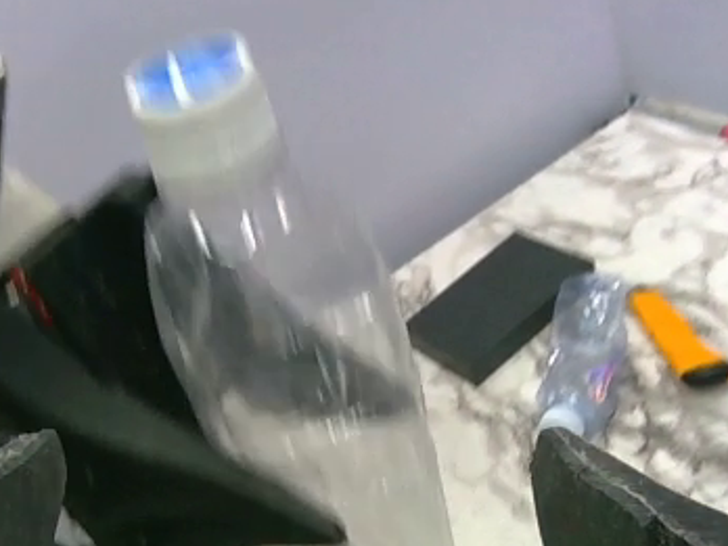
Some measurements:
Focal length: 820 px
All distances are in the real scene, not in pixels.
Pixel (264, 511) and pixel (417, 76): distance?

Approx. 69.9 cm

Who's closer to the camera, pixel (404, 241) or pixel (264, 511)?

Pixel (264, 511)

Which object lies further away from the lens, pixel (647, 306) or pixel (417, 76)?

Pixel (417, 76)

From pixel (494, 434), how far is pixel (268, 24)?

Approx. 42.0 cm

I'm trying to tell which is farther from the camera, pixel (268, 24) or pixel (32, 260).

Pixel (268, 24)

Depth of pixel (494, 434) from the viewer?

Approx. 66.9 cm

